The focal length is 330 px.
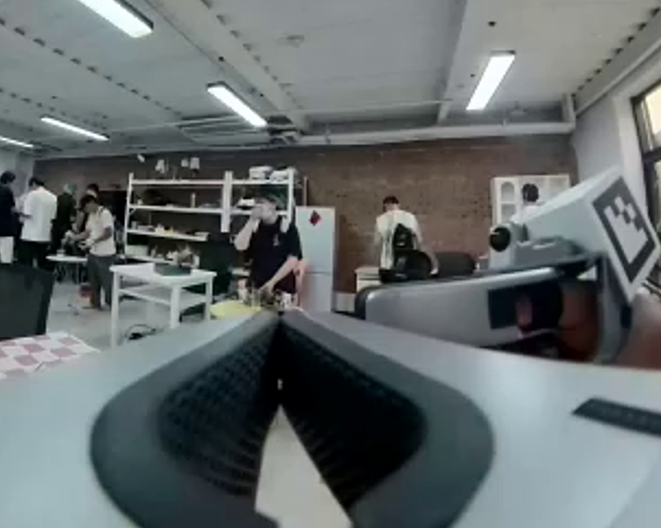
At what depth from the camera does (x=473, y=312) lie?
0.175m

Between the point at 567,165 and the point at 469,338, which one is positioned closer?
the point at 469,338

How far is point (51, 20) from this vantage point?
1675mm

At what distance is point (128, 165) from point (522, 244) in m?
6.043

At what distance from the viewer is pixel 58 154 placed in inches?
188.46

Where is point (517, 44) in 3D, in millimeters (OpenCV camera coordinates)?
(1862, -1863, 2510)

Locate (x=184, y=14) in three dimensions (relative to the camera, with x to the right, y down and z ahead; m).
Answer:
(-0.994, -1.711, 1.702)

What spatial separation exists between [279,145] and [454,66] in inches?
114.49

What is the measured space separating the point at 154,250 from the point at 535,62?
592.2 centimetres

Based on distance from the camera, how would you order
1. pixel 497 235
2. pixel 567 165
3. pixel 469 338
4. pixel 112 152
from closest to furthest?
pixel 469 338, pixel 497 235, pixel 567 165, pixel 112 152

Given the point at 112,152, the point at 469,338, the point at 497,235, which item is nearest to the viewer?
the point at 469,338

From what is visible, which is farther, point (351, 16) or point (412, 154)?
point (412, 154)

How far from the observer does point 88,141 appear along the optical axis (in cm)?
470.6

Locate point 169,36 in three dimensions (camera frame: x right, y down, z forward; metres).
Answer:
(-1.422, -1.988, 2.230)

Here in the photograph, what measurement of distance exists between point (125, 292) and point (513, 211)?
446.8cm

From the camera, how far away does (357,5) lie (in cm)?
198.9

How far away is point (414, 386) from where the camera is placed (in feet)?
0.257

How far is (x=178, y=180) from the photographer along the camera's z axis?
474.4 centimetres

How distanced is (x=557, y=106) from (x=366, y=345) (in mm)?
5493

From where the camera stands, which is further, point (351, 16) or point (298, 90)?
point (298, 90)

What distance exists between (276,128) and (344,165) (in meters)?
1.134

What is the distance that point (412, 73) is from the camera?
317.5 cm

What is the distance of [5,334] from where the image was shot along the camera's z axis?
107.2 cm
